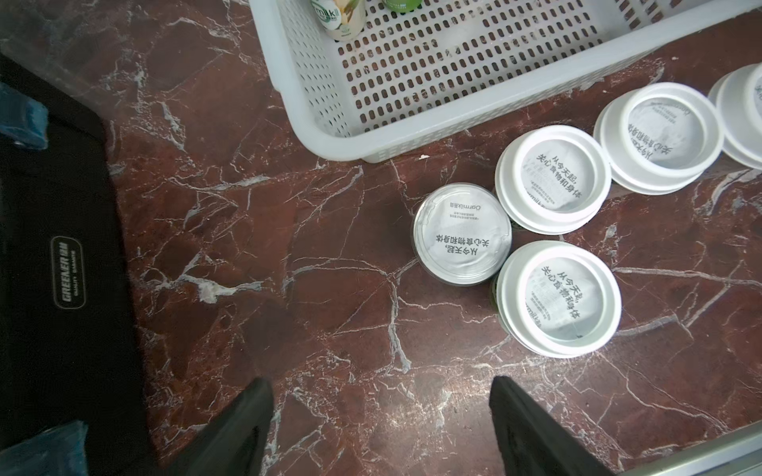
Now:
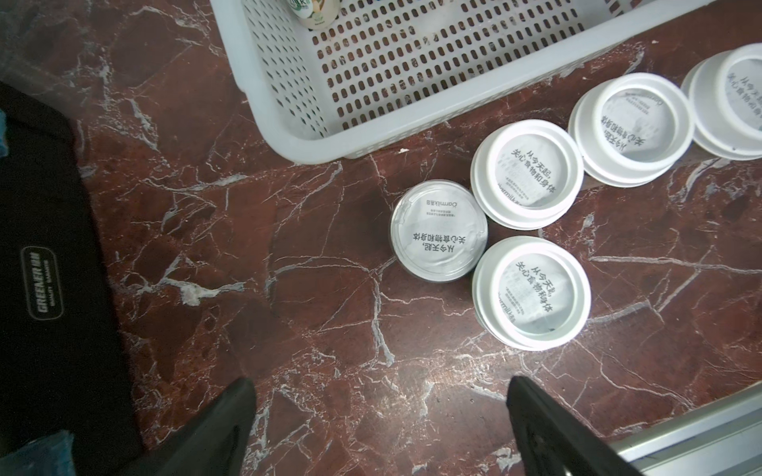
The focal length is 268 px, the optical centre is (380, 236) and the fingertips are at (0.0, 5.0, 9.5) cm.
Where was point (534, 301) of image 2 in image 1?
[561, 307]
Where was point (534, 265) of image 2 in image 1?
[560, 269]
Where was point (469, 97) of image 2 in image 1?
[492, 102]
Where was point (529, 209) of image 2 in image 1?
[556, 212]
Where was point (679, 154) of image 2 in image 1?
[708, 163]
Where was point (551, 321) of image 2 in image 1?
[579, 328]
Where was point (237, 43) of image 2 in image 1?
[274, 47]
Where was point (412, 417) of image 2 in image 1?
[428, 427]
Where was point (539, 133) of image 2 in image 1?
[565, 138]
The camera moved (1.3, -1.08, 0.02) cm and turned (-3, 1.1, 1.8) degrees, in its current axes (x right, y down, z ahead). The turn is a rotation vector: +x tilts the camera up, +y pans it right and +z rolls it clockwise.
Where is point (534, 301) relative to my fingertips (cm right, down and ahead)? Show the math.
In image 1: (561, 307)
Lens distortion: small
Without the rotation = (561, 307) rotated by (3, -1.1, -1.8) degrees = (553, 286)
Parallax in x = 553 - 534 = 19 px
Pixels from centre = 553 - 380 = 173 px
Depth = (focal length * move right - pixels from centre * move ahead) / parallax = (268 * 1.3 - 173 * 0.02) / 19 = (348.4 - 3.46) / 19 = 344.94 / 19 = 18.2 cm
Right of the camera: about 10.5 cm
Down from the camera: about 4.1 cm
From the fingertips = (right, down, depth) - fingertips = (10.5, 4.1, 18.2) - (0.0, 5.0, 9.5) = (10.5, -0.9, 8.7) cm
Would the fingertips close on that exact spot? no
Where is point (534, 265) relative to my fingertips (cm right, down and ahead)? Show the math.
In image 1: (560, 269)
Lens distortion: small
Without the rotation = (560, 269) rotated by (3, -1.1, -1.8) degrees = (553, 249)
Parallax in x = 553 - 534 = 19 px
Pixels from centre = 553 - 380 = 173 px
Depth = (focal length * move right - pixels from centre * move ahead) / parallax = (268 * 1.3 - 173 * 0.02) / 19 = (348.4 - 3.46) / 19 = 344.94 / 19 = 18.2 cm
Right of the camera: about 10.5 cm
Down from the camera: about 1.8 cm
From the fingertips = (right, down, depth) - fingertips = (10.5, 1.8, 18.2) - (0.0, 5.0, 9.5) = (10.5, -3.2, 8.7) cm
Would the fingertips close on that exact spot? no
